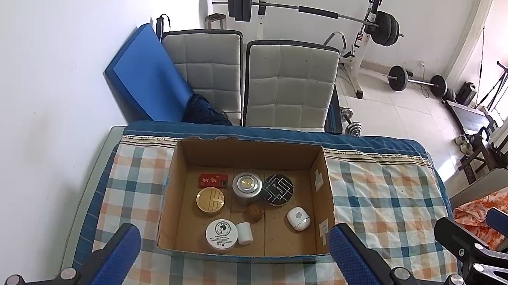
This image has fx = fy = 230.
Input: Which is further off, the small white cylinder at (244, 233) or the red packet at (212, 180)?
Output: red packet
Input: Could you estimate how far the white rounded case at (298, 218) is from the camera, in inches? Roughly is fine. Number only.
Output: 19
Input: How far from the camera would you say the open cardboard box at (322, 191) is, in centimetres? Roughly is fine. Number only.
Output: 49
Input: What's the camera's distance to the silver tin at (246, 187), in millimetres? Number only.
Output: 507
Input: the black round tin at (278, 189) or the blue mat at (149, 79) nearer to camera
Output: black round tin
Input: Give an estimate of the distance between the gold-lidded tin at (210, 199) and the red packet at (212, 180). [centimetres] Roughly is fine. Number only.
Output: 6
